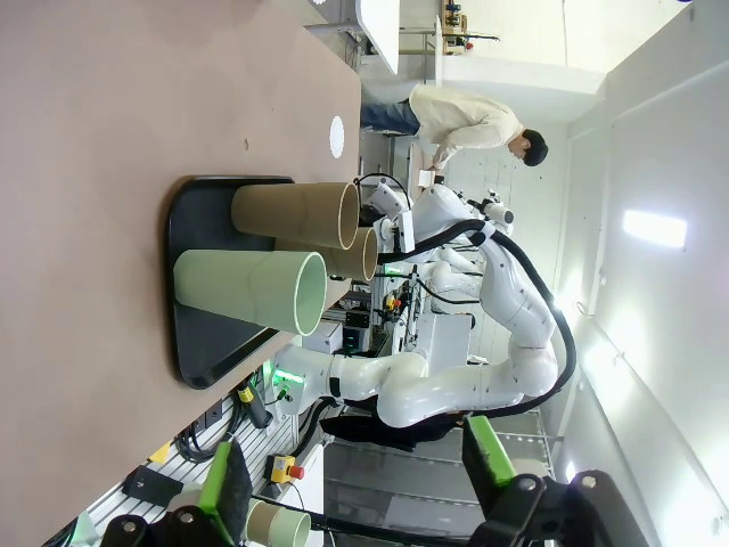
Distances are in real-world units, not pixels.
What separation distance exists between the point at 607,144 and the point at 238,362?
425.6cm

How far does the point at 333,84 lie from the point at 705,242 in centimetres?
252.7

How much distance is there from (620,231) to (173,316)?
149.41 inches

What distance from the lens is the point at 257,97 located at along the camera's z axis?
0.551m

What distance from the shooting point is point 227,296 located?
0.402 meters

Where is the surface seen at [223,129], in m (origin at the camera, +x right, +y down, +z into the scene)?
(-0.171, -0.195, 0.486)

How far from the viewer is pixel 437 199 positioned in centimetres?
81.7

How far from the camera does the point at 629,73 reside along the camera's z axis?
2973 millimetres

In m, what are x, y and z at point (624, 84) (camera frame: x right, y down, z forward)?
(2.592, -1.913, 3.092)

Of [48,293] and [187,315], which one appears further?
[187,315]

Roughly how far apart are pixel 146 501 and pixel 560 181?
5094 millimetres

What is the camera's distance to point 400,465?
11.139 ft

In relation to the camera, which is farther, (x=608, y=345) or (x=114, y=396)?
(x=608, y=345)

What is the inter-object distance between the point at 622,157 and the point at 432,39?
2236mm

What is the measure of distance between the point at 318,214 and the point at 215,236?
13.8cm

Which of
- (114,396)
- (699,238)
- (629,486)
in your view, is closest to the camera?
(114,396)

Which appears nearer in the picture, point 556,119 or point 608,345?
point 608,345

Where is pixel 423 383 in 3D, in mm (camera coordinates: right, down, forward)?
(152, 234, 928)

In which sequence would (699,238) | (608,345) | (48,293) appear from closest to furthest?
(48,293), (699,238), (608,345)

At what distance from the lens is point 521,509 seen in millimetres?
85

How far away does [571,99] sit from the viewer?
3765 mm

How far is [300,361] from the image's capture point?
1033 millimetres

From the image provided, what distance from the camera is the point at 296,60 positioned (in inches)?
25.32
